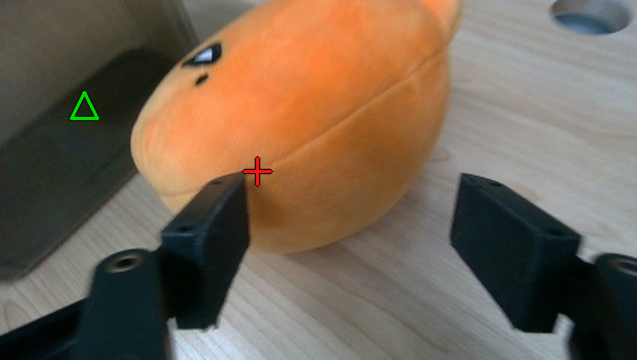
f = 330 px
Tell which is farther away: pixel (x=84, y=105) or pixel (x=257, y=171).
pixel (x=84, y=105)

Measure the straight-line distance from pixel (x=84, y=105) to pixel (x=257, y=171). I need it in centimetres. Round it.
25

